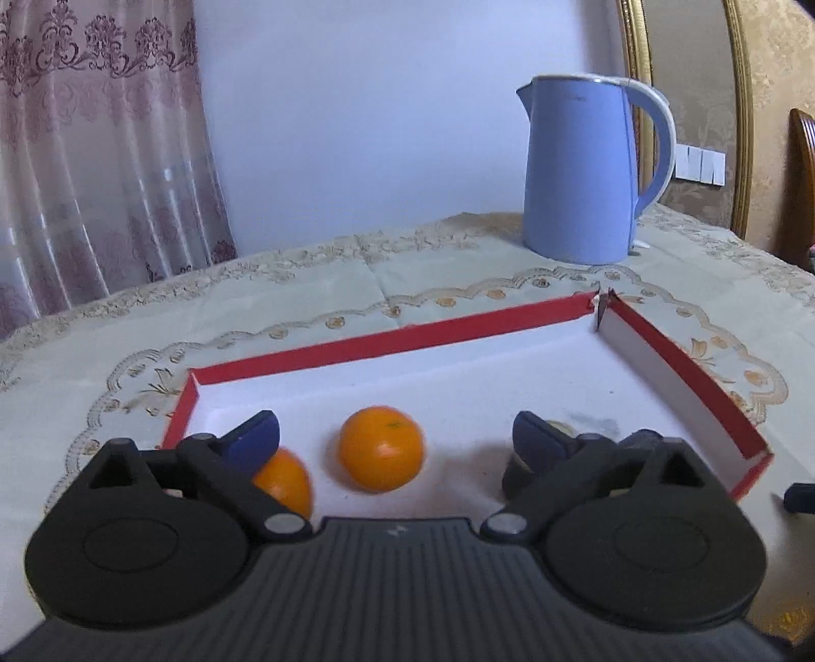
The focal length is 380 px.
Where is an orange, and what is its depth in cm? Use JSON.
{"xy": [380, 442], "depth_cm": 16.6}
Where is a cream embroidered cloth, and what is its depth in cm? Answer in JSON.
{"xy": [100, 370], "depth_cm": 30.6}
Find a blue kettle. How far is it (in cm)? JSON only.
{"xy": [584, 203], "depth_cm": 38.9}
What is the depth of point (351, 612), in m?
0.04
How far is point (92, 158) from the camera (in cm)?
63.5
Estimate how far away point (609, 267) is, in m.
0.40
